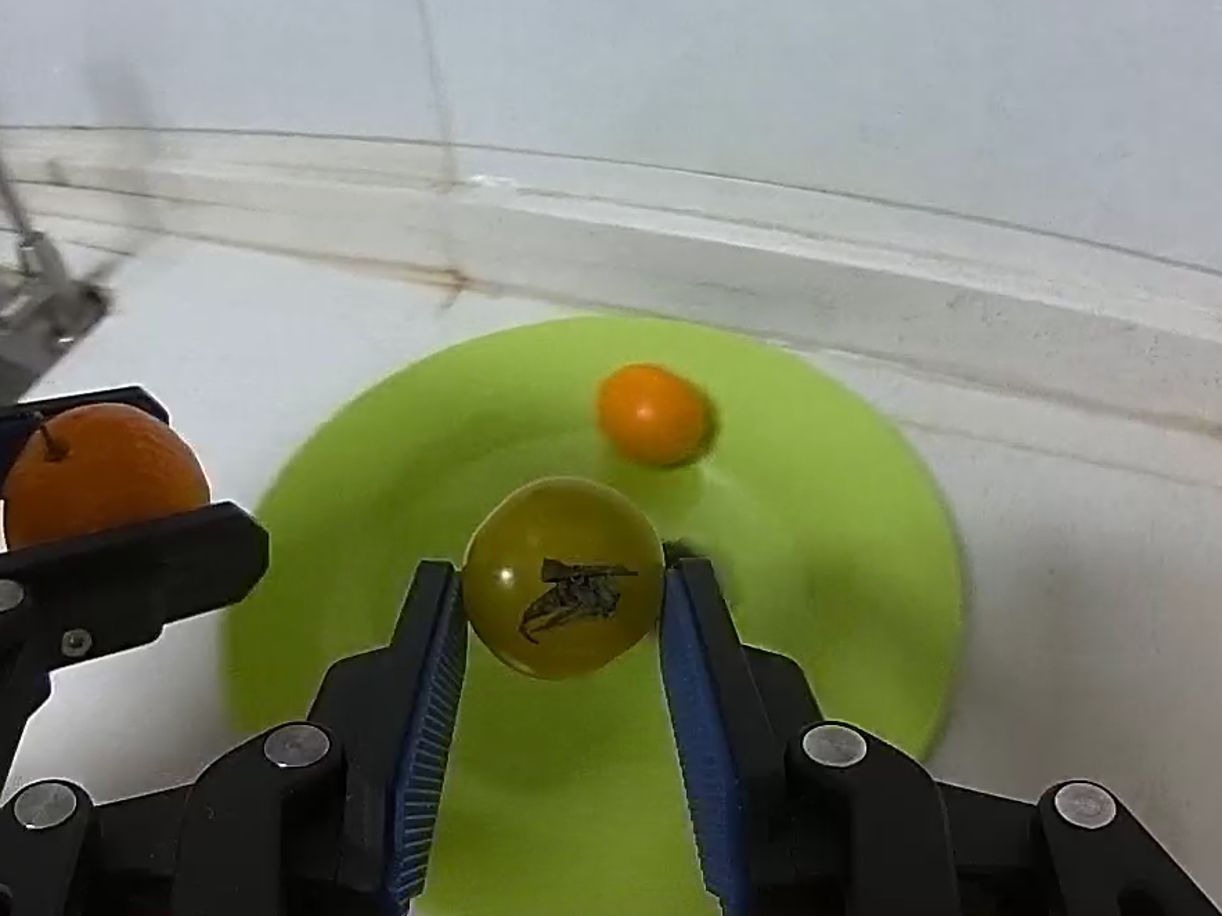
Operator: To be at the green plate at pixel [822, 525], must the yellow-green fruit at pixel [561, 568] go farther from the camera or closer to it?
Robot: Farther.
Operator: relative to the green plate at pixel [822, 525], is the yellow-green fruit at pixel [561, 568] left or right in the picture?
Robot: Left.
Operator: Would you say the yellow-green fruit at pixel [561, 568] is narrower than 60 millimeters? Return a boolean.
Robot: True
